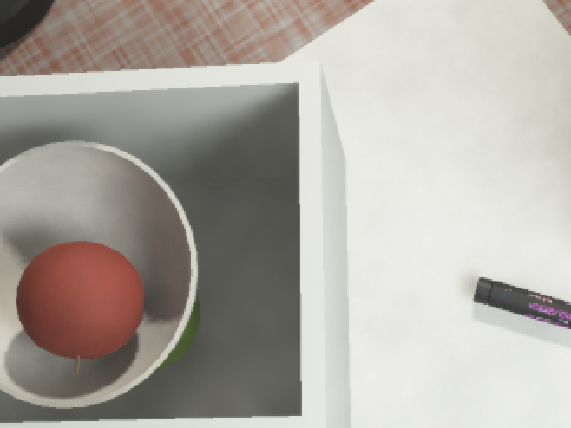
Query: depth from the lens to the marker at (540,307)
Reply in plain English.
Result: About 63.7 cm from the camera.
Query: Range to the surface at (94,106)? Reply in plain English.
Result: Maybe 57.0 cm.
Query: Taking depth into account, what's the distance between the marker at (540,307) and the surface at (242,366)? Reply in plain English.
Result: About 20.3 cm apart.
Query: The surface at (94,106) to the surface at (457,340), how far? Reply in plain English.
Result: About 27.8 cm, straight-line.
